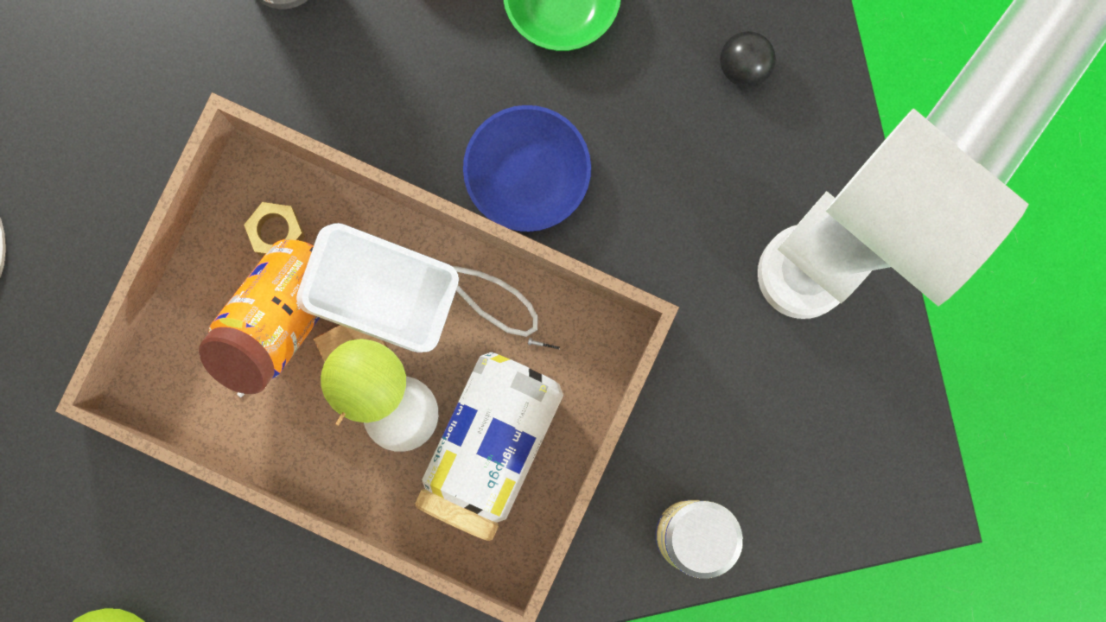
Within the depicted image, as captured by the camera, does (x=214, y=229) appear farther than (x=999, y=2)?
No

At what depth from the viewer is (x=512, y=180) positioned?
1392 millimetres

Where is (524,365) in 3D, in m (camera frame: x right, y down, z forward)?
(-0.021, 0.040, 1.316)

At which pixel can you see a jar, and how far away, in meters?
(489, 445), 1.304 meters

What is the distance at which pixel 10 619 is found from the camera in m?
1.362

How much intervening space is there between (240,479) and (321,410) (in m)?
0.081

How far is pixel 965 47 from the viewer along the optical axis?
219.3 cm

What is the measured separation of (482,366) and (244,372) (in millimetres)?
174

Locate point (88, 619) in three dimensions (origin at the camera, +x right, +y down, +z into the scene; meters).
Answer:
(-0.339, 0.225, 1.306)

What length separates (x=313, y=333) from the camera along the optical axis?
1381 millimetres

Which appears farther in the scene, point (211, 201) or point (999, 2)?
point (999, 2)

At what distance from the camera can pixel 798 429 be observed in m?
1.377

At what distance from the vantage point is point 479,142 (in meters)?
1.379

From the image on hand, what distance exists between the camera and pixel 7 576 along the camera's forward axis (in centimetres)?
136.5

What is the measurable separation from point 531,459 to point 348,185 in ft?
0.854

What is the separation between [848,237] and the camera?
847 millimetres

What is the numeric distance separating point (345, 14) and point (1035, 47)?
788mm
